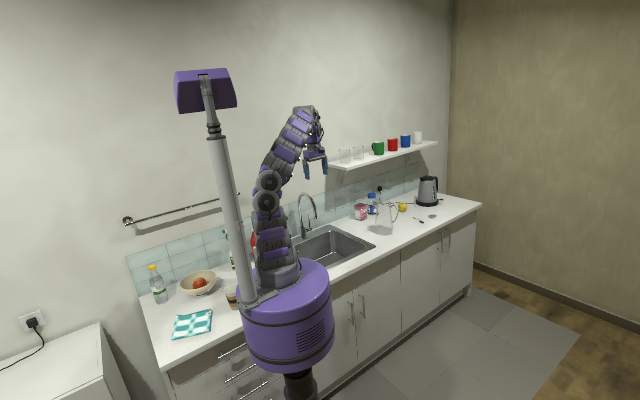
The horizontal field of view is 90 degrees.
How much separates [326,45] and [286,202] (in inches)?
42.51

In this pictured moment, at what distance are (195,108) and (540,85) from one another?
257.5cm

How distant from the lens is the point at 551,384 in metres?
2.009

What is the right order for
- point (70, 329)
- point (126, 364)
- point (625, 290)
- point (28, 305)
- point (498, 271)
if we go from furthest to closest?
point (498, 271) > point (625, 290) > point (126, 364) > point (70, 329) > point (28, 305)

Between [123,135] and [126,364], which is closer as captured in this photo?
[123,135]

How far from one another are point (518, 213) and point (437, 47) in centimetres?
160.2

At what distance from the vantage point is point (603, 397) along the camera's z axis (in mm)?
1900

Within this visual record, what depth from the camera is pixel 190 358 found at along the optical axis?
139.3cm

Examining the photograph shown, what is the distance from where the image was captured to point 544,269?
2.723m

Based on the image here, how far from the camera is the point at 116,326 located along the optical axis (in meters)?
1.732

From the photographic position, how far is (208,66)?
1.716 m

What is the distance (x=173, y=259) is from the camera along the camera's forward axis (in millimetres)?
1827

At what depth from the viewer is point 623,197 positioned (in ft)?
7.127

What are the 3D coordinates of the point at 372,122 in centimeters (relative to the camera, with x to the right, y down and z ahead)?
(41.2, -60.8, 249.8)

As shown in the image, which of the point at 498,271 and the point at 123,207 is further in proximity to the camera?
the point at 498,271

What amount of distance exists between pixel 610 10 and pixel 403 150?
1.488 meters

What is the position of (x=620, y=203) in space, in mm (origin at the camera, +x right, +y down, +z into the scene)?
(2071, 24, 2194)

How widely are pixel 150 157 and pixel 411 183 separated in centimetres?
215.4

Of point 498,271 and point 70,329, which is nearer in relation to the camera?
point 70,329

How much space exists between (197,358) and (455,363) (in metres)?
1.752

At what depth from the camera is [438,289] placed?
2508mm

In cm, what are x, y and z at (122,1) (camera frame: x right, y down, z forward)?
(-89.7, -90.2, 144.6)

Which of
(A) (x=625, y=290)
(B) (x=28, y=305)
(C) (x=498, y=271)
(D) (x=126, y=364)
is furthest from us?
(C) (x=498, y=271)
